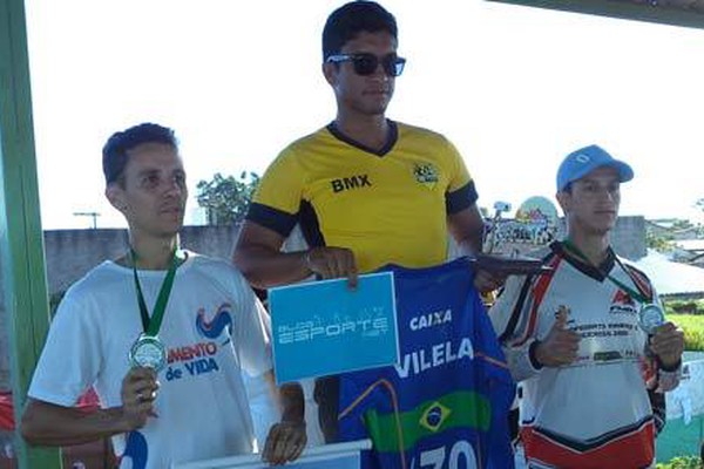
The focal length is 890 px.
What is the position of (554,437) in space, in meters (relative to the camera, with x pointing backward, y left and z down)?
(-2.83, -0.64, 0.65)

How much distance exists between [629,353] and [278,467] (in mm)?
1291

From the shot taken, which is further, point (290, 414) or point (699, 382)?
point (699, 382)

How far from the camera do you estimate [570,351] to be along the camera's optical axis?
2680mm

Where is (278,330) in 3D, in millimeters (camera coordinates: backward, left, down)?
(-2207, 182, 237)

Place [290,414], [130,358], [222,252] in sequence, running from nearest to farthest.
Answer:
[130,358]
[290,414]
[222,252]

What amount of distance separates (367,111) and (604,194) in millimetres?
872

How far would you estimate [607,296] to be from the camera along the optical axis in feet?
9.38

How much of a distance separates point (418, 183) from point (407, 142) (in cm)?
15

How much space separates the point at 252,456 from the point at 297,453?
111 millimetres

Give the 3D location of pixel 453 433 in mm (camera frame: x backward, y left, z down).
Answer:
(-2486, -283, 555)

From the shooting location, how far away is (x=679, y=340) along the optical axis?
2.71m

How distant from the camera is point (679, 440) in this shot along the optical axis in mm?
9414

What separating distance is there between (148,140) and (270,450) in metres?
0.81

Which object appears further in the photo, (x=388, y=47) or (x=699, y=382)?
(x=699, y=382)

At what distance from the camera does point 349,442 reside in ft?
7.30

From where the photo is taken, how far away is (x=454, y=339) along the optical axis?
2.50m

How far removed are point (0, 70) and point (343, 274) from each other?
1151mm

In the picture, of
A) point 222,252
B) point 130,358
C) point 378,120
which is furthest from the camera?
point 222,252

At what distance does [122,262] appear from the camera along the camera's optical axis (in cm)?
218

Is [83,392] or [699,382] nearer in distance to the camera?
[83,392]

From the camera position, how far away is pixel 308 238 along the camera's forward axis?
2619mm

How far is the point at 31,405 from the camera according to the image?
2.00 meters
